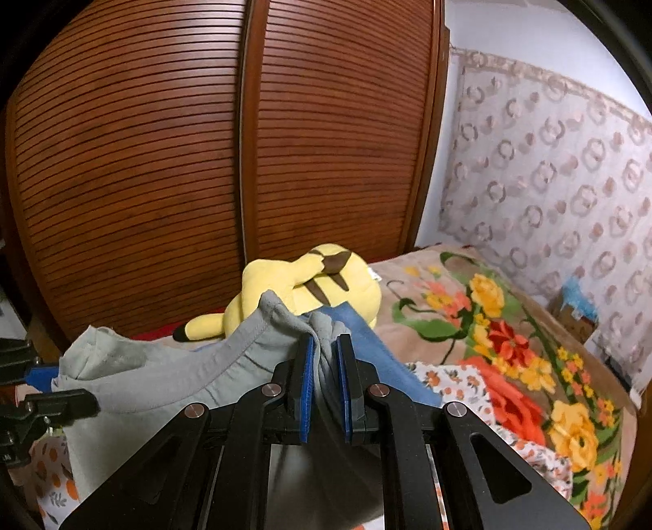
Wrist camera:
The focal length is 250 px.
Q: Is the gap between the camera and point (257, 199) smaller than 29 cm? (Y/N)
A: N
Q: From this vantage point, how far off is point (494, 185) in cm? A rough figure will do.
A: 132 cm
Q: Which is the closer of the two, point (137, 408) or point (414, 83)?
A: point (137, 408)
Q: Quick sanity check: point (202, 110) more than 100 cm out from the camera? (Y/N)
A: N
Q: Give the depth of point (292, 86) relative to the camera. Measure in cm. A rough figure will do.
A: 52 cm
Q: How far is point (257, 199) from point (414, 83) in cm? A rough figure will do.
A: 71 cm
